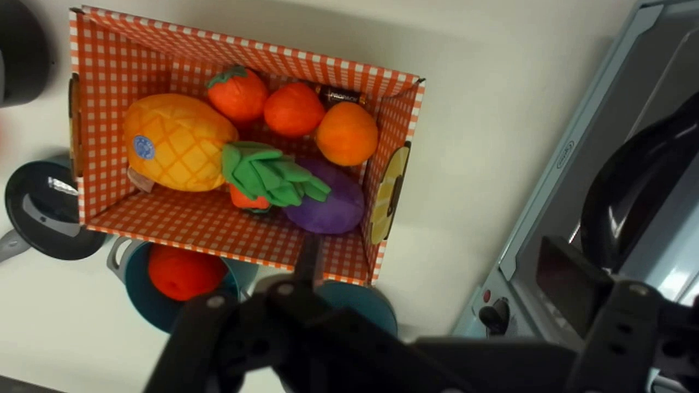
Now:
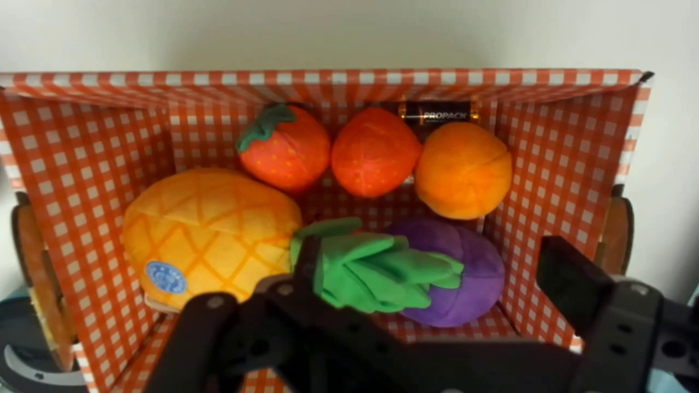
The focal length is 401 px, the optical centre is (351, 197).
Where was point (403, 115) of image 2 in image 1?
[317, 92]
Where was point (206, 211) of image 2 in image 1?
[176, 112]
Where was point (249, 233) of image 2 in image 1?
[198, 130]
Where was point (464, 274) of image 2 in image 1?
[329, 194]
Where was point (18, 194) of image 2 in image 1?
[74, 74]
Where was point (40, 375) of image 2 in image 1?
[43, 219]
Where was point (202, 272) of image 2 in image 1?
[165, 147]
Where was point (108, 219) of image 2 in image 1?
[118, 109]
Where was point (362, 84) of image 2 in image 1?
[271, 52]
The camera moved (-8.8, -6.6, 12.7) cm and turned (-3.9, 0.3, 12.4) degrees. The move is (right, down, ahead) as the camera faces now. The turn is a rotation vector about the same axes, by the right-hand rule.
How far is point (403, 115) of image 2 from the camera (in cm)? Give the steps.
In image 1: (317, 92)
Lens distortion: small
Corrected for the turn = (317, 92) rotated by (3.9, -0.3, -12.4) degrees = (289, 73)
Shift in x = 289 − 403 = -114 px
Pixels from centre = 289 − 351 = -62 px
Depth = (focal length × move right − pixels from centre × move ahead) / shift = (401 × (-8.8) − (-62) × 12.7) / (-114) = (-3528.8 − (-787.4)) / (-114) = -2741.4 / (-114) = 24.0 cm
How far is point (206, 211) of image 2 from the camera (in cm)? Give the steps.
In image 1: (176, 112)
Lens distortion: small
Corrected for the turn = (176, 112) rotated by (3.9, -0.3, -12.4) degrees = (154, 124)
Shift in y = 124 − 211 = -87 px
Pixels from centre = 124 − 197 = -73 px
Depth = (focal length × move down − pixels from centre × move ahead) / shift = (401 × (-6.6) − (-73) × 12.7) / (-87) = (-2646.6 − (-927.1)) / (-87) = -1719.5 / (-87) = 19.8 cm
